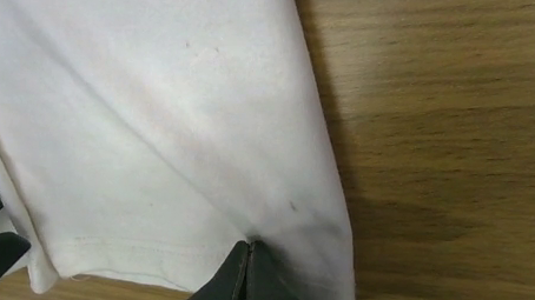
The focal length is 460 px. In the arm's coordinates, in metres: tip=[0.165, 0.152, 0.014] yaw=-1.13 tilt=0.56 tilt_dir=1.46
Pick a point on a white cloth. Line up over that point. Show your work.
White cloth: at (98, 61)
Going straight down, the gripper lands at: (251, 249)
Gap right in the image ≈ -0.046 m
Gap up in the image ≈ 0.056 m
Image right, in the arm's axes = (cos(yaw), sin(yaw)) = (cos(-1.13), sin(-1.13)) = (0.427, -0.904)
Image up, in the arm's axes = (-sin(yaw), cos(yaw)) = (0.904, 0.427)
Move = gap right · image right + gap up · image up = -0.046 · (0.427, -0.904) + 0.056 · (0.904, 0.427) = (0.031, 0.065) m
Target = tip + move = (0.165, 0.152) + (0.031, 0.065) = (0.196, 0.217) m
Distance to move = √(0.031² + 0.065²) = 0.072 m
Lined up before moving (within 0.02 m)? 0.072 ≥ 0.02, so no
